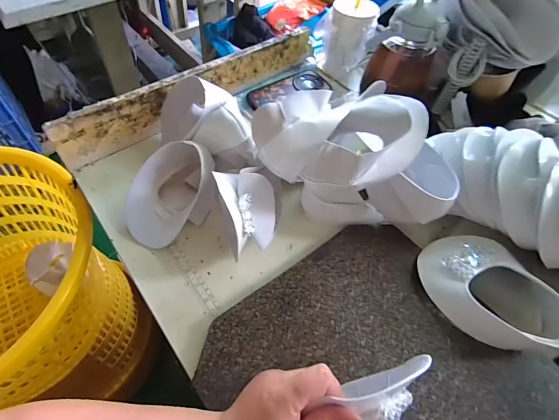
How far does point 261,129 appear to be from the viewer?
41.5 centimetres

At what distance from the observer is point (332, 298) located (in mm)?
420

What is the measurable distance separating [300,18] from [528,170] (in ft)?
3.931

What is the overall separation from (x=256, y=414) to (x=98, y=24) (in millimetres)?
1354

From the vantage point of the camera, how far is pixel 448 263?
0.427 meters

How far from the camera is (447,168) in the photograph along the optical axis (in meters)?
0.457

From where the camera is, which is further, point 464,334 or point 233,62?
point 233,62

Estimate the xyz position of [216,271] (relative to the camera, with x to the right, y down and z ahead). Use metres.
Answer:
(-0.089, 0.085, 0.442)

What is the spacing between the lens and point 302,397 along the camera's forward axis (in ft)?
0.829

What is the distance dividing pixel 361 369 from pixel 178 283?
24.6cm

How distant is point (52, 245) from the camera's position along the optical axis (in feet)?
2.271

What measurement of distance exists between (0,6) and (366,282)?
119.2 centimetres

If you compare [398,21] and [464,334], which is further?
[398,21]

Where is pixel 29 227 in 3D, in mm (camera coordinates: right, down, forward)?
(-588, 42, 704)

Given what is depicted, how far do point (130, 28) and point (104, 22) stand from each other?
1.868ft

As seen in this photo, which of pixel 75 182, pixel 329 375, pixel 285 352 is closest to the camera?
pixel 329 375

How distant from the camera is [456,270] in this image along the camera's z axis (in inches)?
16.57

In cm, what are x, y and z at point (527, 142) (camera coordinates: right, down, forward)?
(29.5, -8.1, 42.4)

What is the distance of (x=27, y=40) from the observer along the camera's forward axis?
1.373 meters

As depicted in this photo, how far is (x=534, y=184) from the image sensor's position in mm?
402

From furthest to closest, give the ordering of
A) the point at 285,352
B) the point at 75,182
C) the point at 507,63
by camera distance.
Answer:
1. the point at 507,63
2. the point at 75,182
3. the point at 285,352

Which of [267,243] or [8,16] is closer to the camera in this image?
[267,243]

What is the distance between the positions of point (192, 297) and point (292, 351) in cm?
14.4
